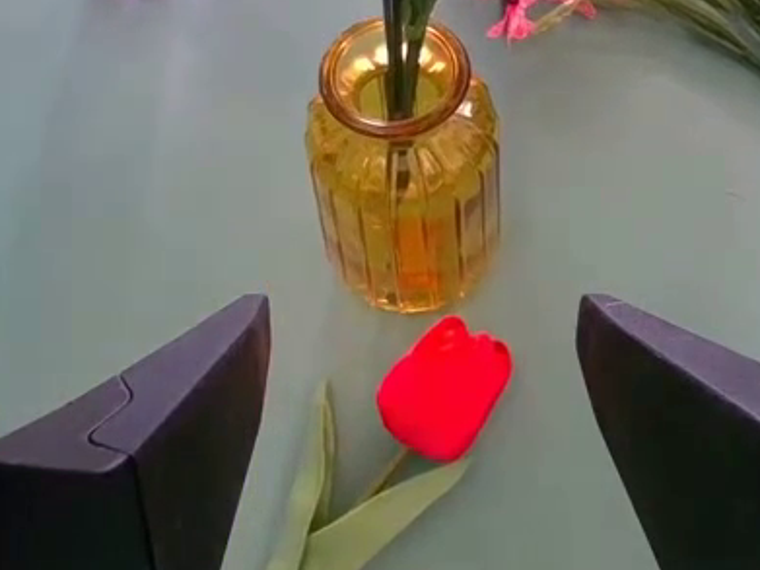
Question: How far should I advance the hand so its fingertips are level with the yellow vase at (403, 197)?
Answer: Still 2.6 in.

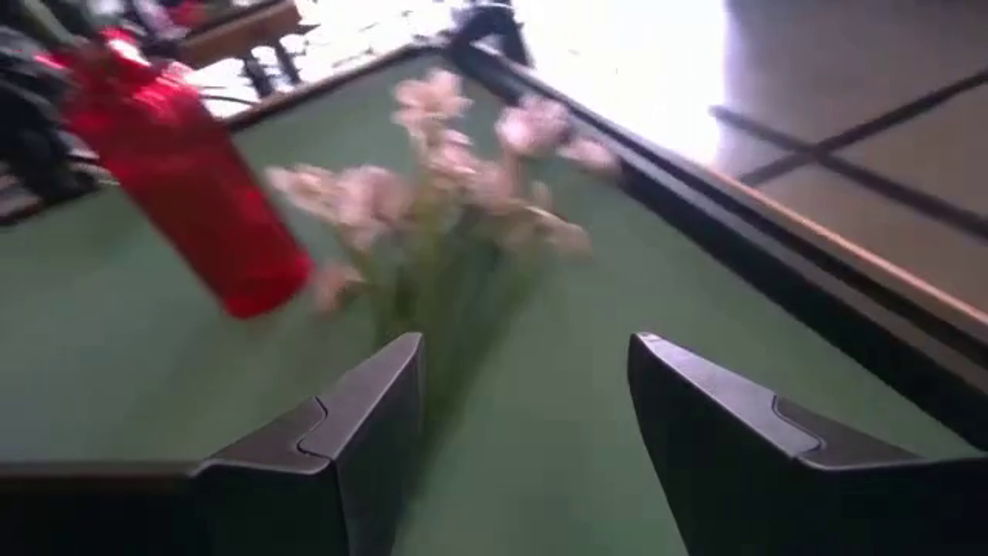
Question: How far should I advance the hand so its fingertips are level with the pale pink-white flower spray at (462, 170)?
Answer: Still 5.3 in.

